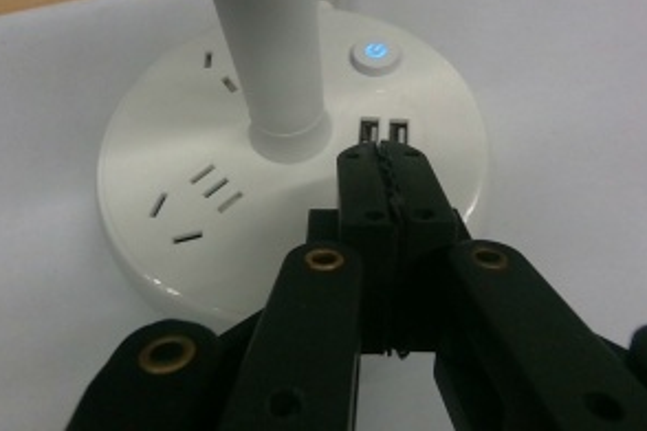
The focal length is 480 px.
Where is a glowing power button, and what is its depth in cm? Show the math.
Position in the image: (375, 51)
Edge pixels: (351, 57), (399, 57)
Size in pixels = 399 - 351 = 48 px
Actual size ≈ 1.6 cm
Distance from the camera = focal length * actual size / size in pixels = 480 * 1.6 / 48 = 16.0 cm
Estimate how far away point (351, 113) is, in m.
0.146
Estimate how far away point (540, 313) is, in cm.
6.2
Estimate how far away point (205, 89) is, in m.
0.153
